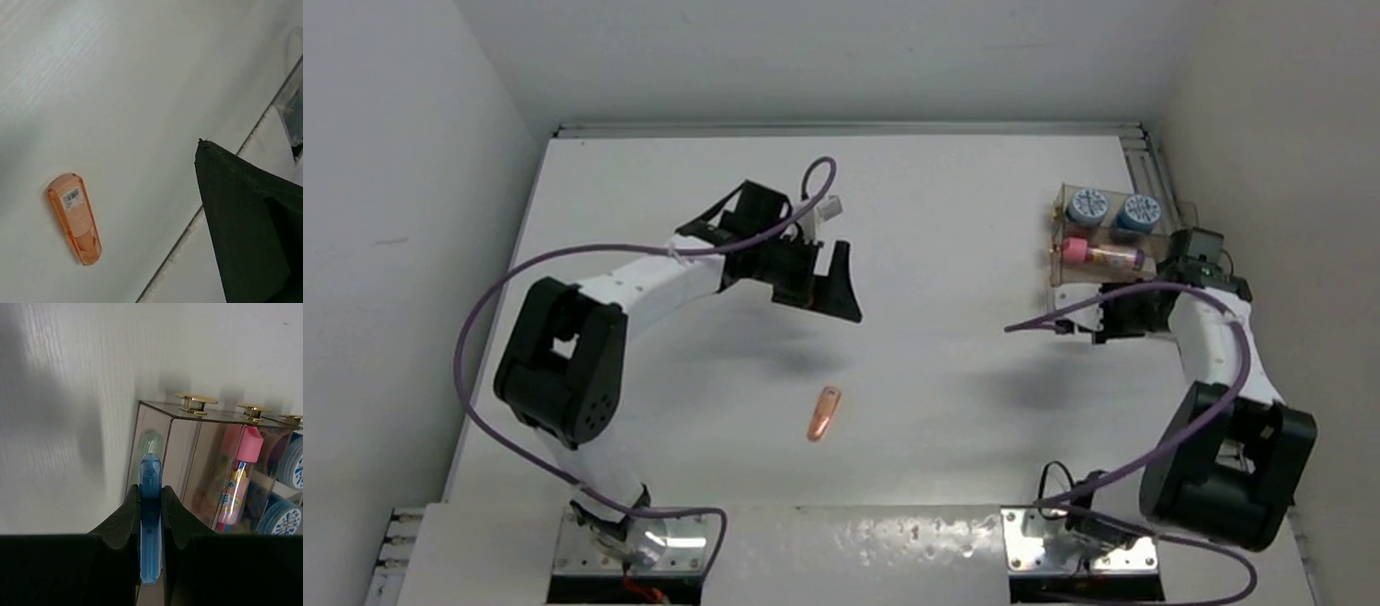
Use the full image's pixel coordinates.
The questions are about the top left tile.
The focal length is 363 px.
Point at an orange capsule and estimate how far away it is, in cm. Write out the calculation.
Position in the image: (74, 219)
Opposite edges: (60, 224), (92, 214)
Span in the image = sqrt((92 - 60)^2 + (224 - 214)^2) = 34 px
Real span: about 2.6 cm
Distance from the camera = focal length * real span / span in the image = 363 * 2.6 / 34 = 27.8 cm
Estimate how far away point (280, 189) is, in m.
0.089
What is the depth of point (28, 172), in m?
0.249
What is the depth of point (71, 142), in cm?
26.6
